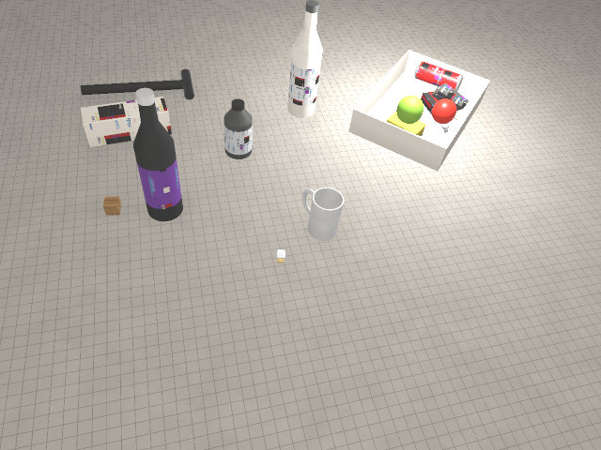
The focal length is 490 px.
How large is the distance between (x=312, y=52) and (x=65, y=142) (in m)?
0.641

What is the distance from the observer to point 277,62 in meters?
1.511

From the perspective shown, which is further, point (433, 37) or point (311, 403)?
point (433, 37)

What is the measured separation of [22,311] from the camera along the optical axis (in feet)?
2.934

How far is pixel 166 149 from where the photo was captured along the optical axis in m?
0.927

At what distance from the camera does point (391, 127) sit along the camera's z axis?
1.238 meters

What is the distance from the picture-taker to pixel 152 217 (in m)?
1.059

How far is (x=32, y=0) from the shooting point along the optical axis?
161.7cm

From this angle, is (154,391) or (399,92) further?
(399,92)

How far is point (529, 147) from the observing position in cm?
134.6

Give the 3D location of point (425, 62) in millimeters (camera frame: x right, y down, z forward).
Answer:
(373, -485, 1442)

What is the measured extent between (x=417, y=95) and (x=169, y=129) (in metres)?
0.733

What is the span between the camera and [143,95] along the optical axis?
2.794 feet

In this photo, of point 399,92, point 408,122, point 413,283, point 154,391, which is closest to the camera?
point 154,391

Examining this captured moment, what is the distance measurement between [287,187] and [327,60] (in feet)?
1.942

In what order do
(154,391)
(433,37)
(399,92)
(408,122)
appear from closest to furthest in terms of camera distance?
(154,391) → (408,122) → (399,92) → (433,37)

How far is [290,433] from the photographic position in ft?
2.608

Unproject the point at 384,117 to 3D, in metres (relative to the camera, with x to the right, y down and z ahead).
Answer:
(0.238, -0.304, 1.371)

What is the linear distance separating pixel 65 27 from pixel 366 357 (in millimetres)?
1367

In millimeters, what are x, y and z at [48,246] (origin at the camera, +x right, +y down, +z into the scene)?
(-508, 42, 992)

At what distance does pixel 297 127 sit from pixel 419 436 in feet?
2.701

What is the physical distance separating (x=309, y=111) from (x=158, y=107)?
0.396 meters
